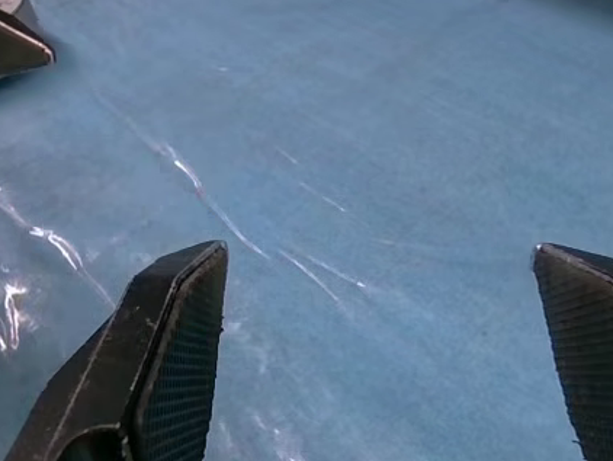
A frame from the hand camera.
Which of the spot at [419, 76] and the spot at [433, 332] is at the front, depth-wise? The spot at [433, 332].
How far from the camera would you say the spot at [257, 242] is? 23.4 centimeters.
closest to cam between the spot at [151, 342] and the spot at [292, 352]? The spot at [151, 342].
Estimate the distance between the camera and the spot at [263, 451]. 17.8 centimeters.
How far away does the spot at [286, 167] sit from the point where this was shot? 26.5 centimeters.
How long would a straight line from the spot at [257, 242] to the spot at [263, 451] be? 8.5 centimeters.
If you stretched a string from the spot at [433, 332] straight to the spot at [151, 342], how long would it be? 14.5 centimeters.
